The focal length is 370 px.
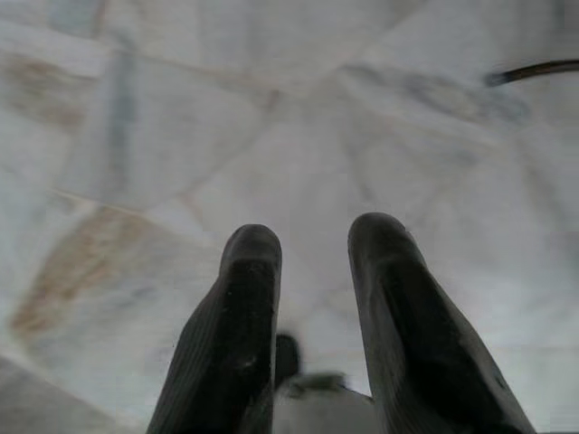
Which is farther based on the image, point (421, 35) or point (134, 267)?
point (421, 35)

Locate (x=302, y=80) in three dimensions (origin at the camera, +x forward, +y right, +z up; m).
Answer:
(0.759, 0.019, 0.288)

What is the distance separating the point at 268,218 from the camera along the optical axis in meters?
0.654

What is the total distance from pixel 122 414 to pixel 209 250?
0.962 ft

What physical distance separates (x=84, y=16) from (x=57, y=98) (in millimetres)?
194

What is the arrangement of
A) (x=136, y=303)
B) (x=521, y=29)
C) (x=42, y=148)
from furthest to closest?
(x=521, y=29) > (x=42, y=148) > (x=136, y=303)

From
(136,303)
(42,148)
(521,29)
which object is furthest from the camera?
(521,29)

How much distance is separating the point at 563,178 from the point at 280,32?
65.9cm

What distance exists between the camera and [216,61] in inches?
30.11

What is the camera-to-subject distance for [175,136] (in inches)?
28.12

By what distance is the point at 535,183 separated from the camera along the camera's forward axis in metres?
0.732

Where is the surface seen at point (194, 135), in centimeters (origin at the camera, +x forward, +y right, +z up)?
(71.6, -19.4, 16.3)

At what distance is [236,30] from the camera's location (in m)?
0.781

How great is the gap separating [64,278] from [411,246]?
690mm

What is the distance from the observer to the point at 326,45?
78.1 centimetres

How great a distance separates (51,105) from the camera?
752mm

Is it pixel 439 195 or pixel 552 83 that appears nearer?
pixel 439 195

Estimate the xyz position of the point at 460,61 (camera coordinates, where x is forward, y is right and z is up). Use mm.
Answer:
(791, 361, 343)

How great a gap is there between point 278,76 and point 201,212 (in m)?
0.329

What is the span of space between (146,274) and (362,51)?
62.4 cm

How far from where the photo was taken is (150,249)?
25.13 inches

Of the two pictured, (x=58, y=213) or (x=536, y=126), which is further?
(x=536, y=126)

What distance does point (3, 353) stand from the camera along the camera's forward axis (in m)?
0.600
